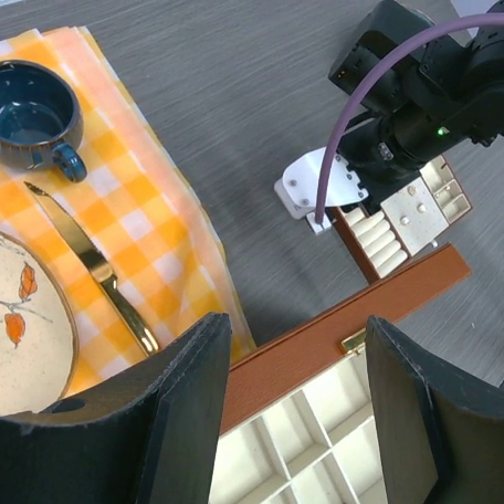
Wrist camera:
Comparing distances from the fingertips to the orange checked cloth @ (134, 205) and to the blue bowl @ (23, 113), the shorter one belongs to the orange checked cloth.
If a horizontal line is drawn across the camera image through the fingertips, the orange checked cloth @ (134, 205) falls above it.
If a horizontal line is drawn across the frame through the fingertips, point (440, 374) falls below it.
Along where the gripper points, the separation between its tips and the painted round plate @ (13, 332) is 11.1 centimeters.
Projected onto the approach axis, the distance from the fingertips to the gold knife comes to 20.7 centimeters.
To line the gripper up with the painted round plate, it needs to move 24.4 centimeters to the left.
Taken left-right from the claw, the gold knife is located 21.7 centimeters to the left.
